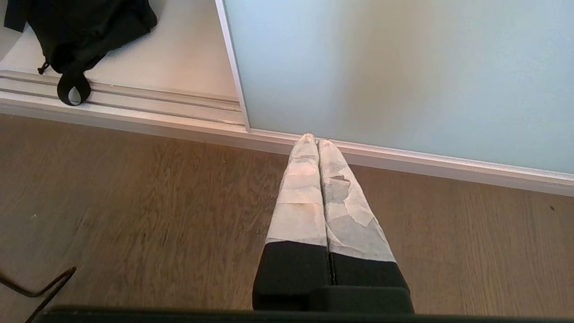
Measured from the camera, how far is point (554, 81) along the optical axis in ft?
1.585

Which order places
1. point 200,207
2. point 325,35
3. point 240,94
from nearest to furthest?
1. point 325,35
2. point 240,94
3. point 200,207

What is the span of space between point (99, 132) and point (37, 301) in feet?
1.456

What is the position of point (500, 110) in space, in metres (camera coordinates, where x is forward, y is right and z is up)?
(0.556, 0.405, 0.102)

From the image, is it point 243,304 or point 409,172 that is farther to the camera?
point 409,172

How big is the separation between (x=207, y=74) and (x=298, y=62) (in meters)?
0.417

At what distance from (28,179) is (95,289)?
36.9 centimetres

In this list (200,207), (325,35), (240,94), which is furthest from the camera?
(200,207)

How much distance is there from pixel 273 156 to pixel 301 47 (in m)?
0.379

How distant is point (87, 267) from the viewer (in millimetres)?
678

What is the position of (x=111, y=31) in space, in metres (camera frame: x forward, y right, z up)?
(0.818, -0.512, 0.375)

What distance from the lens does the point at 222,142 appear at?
81.2 centimetres

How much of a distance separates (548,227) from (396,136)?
0.499 m

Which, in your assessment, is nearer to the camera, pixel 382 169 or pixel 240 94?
pixel 240 94

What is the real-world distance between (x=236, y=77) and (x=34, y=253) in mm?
653

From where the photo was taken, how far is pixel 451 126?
2.019 ft

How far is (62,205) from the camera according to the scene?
73.8 centimetres

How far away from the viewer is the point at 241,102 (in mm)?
642

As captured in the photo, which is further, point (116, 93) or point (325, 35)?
point (116, 93)

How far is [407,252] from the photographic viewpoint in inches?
28.27

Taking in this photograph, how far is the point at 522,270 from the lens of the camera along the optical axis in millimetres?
712

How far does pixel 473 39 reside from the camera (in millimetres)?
430

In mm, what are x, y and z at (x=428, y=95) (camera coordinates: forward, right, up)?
(546, 260, 127)
